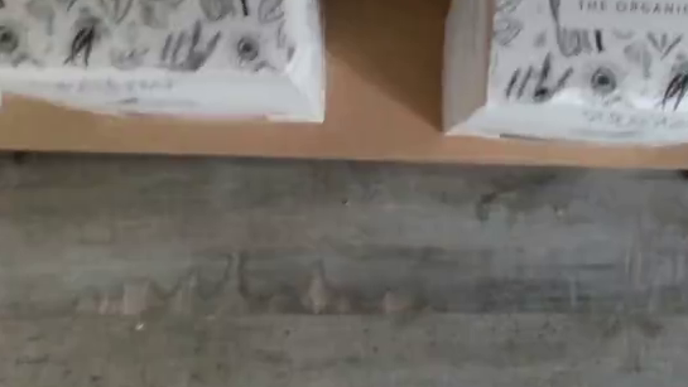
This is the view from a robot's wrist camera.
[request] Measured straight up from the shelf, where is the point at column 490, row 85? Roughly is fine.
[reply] 183 millimetres
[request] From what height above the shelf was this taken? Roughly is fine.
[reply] 414 millimetres
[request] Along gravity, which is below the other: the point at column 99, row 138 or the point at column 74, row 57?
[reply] the point at column 99, row 138
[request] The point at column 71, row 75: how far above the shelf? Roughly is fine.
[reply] 178 millimetres
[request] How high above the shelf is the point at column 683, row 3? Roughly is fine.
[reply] 186 millimetres
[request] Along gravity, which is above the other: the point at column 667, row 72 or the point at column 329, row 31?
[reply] the point at column 667, row 72
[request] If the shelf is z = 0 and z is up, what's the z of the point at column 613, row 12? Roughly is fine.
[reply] 186 millimetres
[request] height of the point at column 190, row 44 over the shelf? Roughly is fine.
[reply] 183 millimetres
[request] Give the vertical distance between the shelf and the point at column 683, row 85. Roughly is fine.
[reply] 185 millimetres
